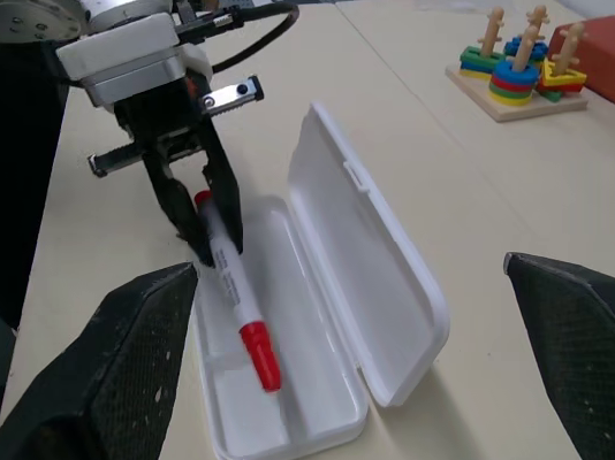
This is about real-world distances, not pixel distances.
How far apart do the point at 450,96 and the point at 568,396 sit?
51.8 centimetres

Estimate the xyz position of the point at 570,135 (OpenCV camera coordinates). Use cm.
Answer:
(29.2, -10.6, 49.6)

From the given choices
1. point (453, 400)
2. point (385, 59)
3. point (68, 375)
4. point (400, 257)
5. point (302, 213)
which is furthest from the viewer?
point (385, 59)

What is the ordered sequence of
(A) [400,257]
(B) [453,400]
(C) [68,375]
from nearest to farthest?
(C) [68,375]
(A) [400,257]
(B) [453,400]

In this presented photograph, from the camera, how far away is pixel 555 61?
51.5cm

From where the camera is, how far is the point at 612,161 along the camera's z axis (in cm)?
46.6

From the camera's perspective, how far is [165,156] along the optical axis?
0.26 meters

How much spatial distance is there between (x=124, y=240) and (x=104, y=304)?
0.966ft

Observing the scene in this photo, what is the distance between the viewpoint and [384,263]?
236mm

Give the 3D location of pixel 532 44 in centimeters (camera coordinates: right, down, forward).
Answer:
(24.7, -20.5, 48.9)

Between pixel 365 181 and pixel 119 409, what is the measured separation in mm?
195

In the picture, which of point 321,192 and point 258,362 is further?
point 321,192

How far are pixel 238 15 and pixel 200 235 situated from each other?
0.432 ft

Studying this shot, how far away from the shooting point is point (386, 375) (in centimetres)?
24.6

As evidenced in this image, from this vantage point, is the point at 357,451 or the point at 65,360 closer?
the point at 65,360

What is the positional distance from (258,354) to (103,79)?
152mm

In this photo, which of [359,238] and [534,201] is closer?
[359,238]

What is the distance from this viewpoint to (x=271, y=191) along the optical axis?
1.303 feet

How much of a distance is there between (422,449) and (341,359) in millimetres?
68

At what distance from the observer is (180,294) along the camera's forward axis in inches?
3.64

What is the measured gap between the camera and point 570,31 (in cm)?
49.5

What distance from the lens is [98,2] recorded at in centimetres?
23.3

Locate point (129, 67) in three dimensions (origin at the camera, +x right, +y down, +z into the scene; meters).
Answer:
(-0.074, -0.068, 0.187)
